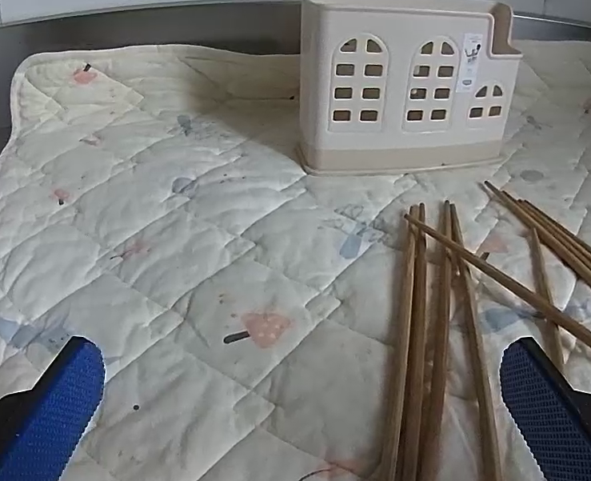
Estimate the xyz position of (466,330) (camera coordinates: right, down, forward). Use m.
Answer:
(0.100, 0.054, 0.276)

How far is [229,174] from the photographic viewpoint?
40.5 cm

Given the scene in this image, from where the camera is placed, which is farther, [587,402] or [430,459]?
[430,459]

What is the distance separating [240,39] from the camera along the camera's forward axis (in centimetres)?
49.2

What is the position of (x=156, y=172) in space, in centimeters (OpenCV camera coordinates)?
(-11.9, -5.7, 40.8)

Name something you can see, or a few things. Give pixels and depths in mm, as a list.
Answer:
- cream house-shaped utensil holder (410, 85): 370 mm
- quilted cream mat (178, 245): 332 mm

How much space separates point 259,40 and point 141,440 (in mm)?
419

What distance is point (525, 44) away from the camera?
0.510m

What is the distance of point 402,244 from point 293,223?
0.079m

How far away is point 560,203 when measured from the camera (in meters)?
0.383

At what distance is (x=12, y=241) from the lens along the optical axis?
0.326 metres

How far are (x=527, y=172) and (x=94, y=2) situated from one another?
48.4 centimetres

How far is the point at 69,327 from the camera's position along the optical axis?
26.7 cm

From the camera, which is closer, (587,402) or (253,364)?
(587,402)

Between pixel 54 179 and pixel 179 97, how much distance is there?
0.556 feet

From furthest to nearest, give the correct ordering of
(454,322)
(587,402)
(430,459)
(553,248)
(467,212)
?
(467,212), (553,248), (454,322), (430,459), (587,402)

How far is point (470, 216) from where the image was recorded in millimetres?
367

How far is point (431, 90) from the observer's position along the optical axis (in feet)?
1.233
